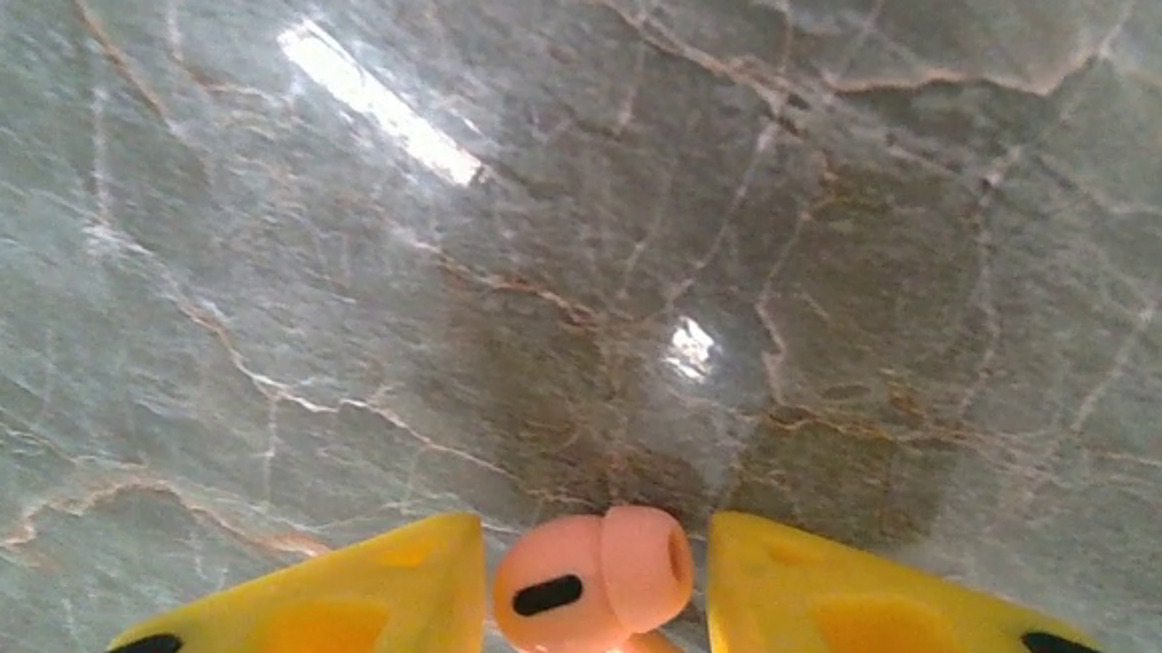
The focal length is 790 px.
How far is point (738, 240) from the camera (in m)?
0.072
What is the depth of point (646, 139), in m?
0.070
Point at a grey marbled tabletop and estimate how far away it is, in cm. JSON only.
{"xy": [845, 282], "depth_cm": 7.2}
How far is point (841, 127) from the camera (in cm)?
6.5
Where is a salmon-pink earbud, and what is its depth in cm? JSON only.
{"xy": [590, 585], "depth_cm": 8.6}
